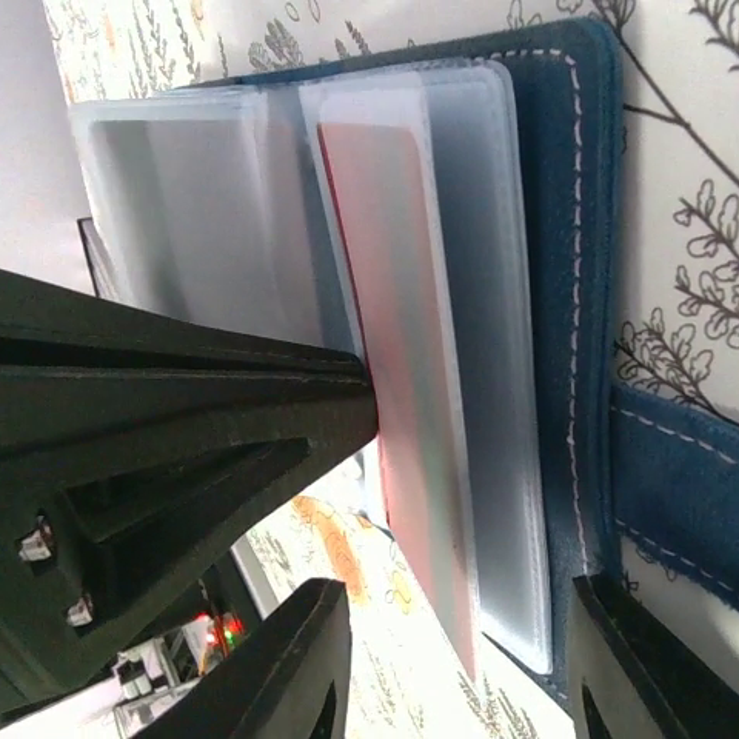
Teleop check: in the wrist view, should I jog up or down to line up with the card near <407, 308>, and how far? Tell me briefly.
Around 0.04 m up, I think.
How much left-right adjustment before the fingers are lined up with the card near <407, 308>? Tell me briefly.
From here, 0.01 m to the left.
Suppose you drive the end effector forward by 0.01 m. Would you still come up short of the card near <407, 308>?
yes
